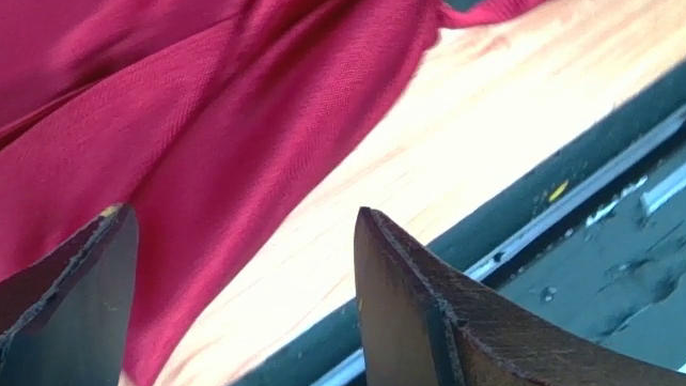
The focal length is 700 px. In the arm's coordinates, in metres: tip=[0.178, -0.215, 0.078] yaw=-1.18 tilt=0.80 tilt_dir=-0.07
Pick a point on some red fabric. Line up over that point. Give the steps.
Red fabric: at (131, 6)
Going straight down, the gripper lands at: (148, 162)
Offset right in the image ≈ -0.005 m
Offset up in the image ≈ 0.046 m
Image right, in the arm's axes = (cos(yaw), sin(yaw)) = (cos(-1.18), sin(-1.18)) = (0.381, -0.925)
Image up, in the arm's axes = (-sin(yaw), cos(yaw)) = (0.925, 0.381)
Move = offset right × image right + offset up × image up = -0.005 × (0.381, -0.925) + 0.046 × (0.925, 0.381) = (0.041, 0.022) m
New position = tip + move = (0.178, -0.215) + (0.041, 0.022) = (0.219, -0.193) m
Length of the move = √(0.041² + 0.022²) = 0.047 m
Lined up already (within 0.02 m)? 0.047 ≥ 0.02, so no
